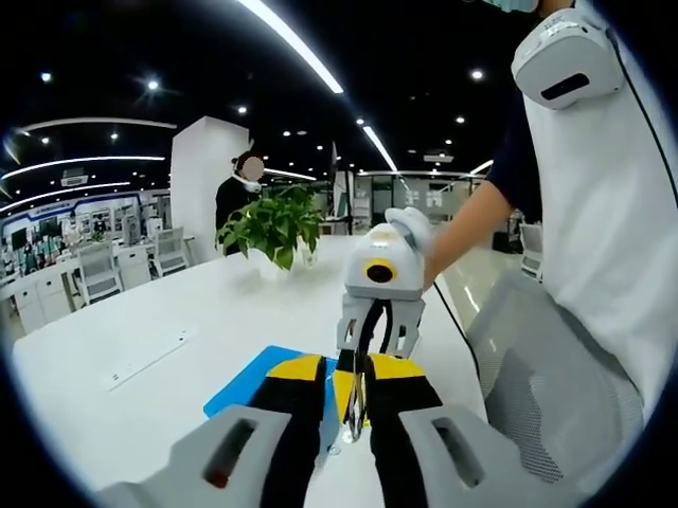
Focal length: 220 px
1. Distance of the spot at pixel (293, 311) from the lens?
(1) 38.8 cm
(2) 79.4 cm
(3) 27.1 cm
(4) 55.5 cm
(4)
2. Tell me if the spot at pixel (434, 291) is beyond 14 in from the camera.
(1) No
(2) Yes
(2)
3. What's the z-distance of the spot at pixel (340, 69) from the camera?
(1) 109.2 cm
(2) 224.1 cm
(2)
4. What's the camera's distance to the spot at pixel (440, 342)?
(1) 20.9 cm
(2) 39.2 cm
(2)
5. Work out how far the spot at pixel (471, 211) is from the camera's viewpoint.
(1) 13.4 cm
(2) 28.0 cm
(2)
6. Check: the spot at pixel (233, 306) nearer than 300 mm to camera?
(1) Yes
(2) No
(2)
